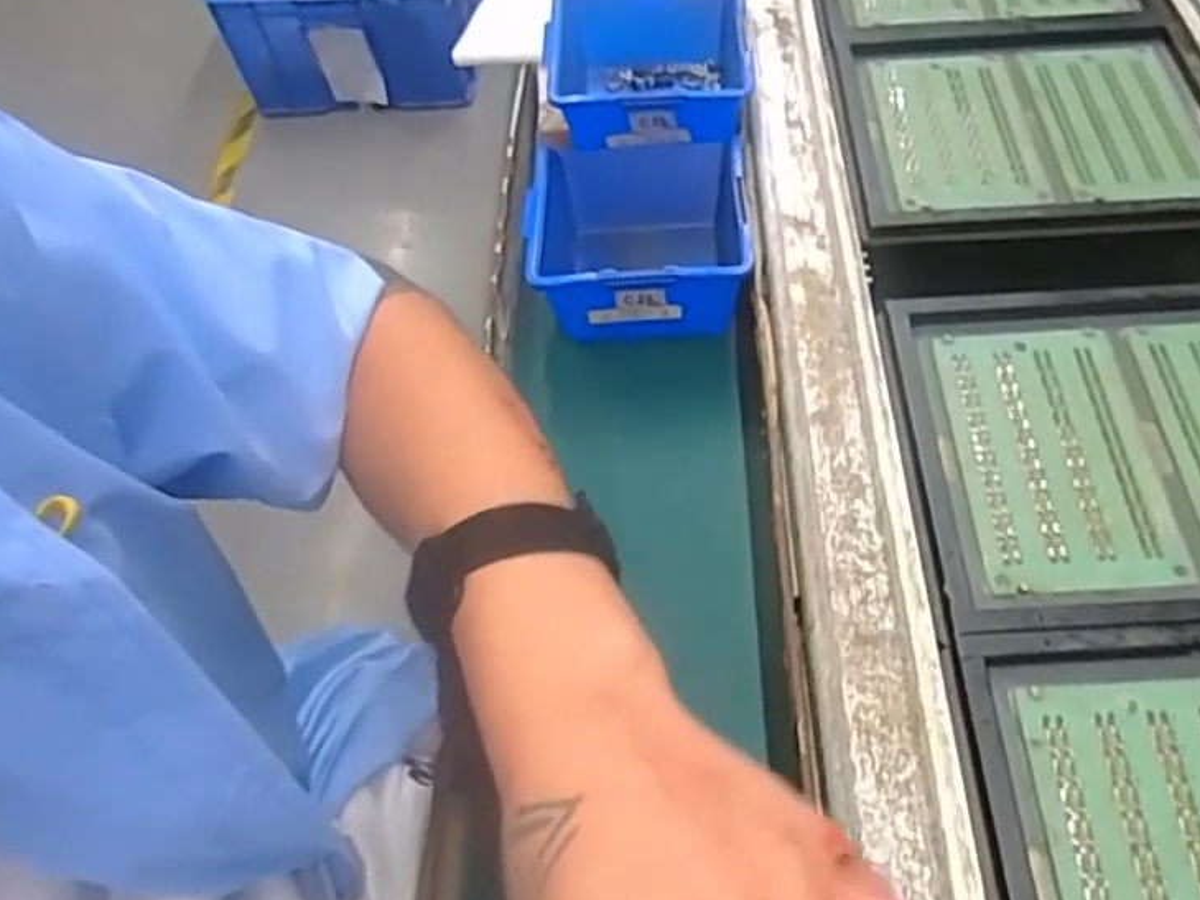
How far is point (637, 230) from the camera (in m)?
0.56
